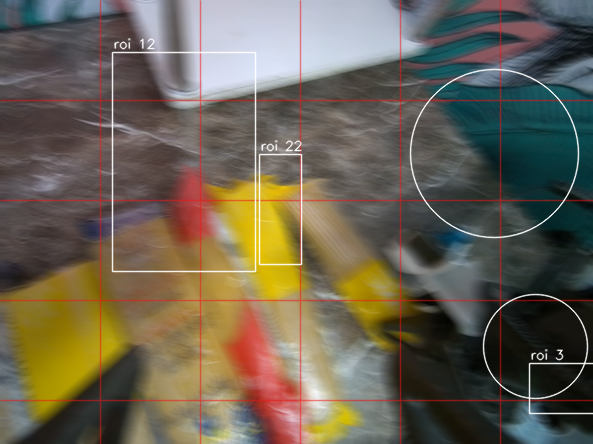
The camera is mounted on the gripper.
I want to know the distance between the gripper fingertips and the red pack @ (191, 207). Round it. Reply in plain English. Roughly 20 cm.
